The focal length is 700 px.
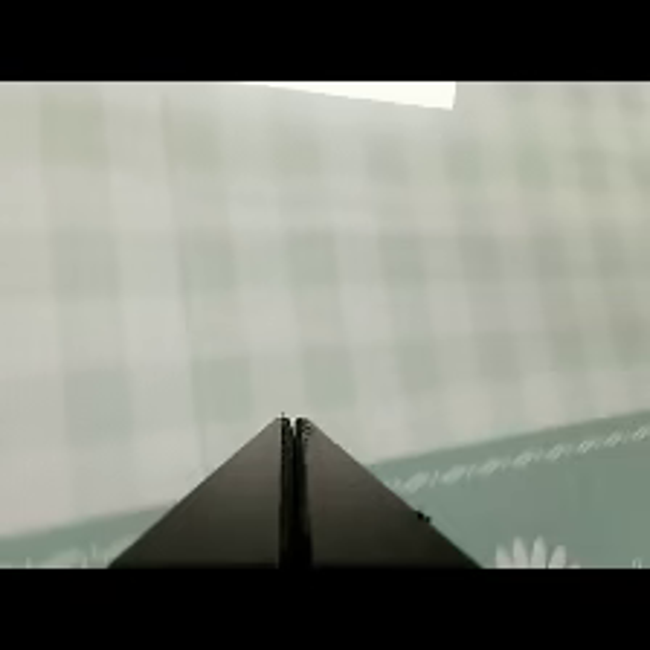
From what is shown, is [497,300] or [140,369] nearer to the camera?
[140,369]

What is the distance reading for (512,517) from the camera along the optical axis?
1.702 feet

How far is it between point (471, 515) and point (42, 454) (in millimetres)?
298

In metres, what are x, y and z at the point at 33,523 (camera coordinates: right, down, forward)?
(-0.145, 0.101, 0.375)

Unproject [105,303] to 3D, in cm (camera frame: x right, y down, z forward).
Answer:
(-11.6, -2.0, 41.1)

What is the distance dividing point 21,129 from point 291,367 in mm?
218

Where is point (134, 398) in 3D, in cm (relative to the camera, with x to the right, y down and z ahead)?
(-9.9, 3.7, 41.0)

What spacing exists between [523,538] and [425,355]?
156mm

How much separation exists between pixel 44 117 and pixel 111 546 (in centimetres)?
25.5

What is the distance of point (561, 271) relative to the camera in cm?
58.9

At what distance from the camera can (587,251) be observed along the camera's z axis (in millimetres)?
607

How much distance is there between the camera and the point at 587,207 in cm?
61.6

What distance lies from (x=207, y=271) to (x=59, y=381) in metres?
0.11

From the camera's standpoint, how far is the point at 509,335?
1.806 ft

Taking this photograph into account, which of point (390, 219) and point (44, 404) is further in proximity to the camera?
point (390, 219)

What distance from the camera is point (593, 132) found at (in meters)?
0.63

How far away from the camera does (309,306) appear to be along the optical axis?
0.47 meters

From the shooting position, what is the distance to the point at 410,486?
0.49 metres

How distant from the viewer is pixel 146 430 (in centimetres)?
41.0

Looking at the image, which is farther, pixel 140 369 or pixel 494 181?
pixel 494 181

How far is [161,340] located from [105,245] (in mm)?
66
